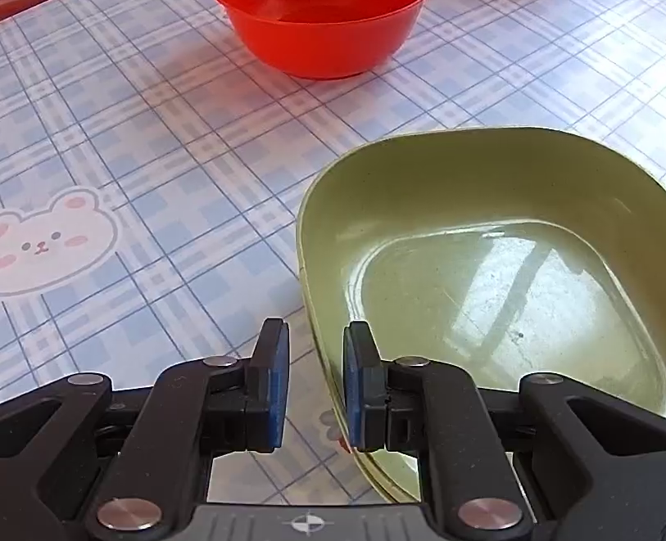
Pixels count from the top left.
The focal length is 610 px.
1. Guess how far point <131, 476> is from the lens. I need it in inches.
~2.7 in.
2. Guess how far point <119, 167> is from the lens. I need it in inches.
~9.8 in.
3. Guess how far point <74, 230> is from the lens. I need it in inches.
~9.0 in.
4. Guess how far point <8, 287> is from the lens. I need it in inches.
~8.4 in.
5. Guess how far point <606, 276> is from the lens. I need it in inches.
~8.1 in.
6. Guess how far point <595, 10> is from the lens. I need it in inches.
~12.8 in.
